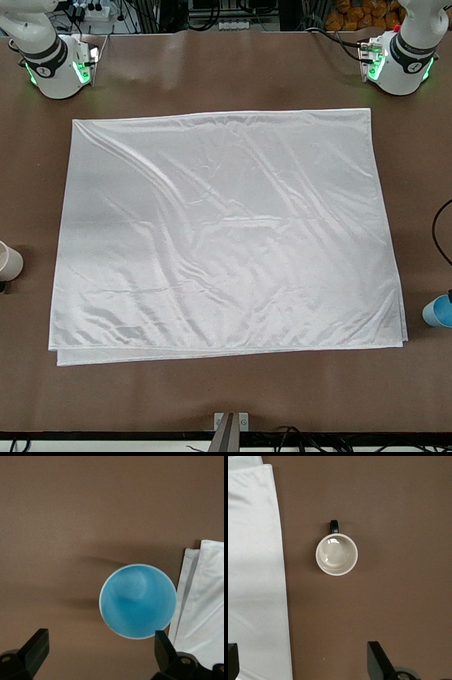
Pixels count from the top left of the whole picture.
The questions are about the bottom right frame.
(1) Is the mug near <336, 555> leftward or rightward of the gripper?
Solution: Right.
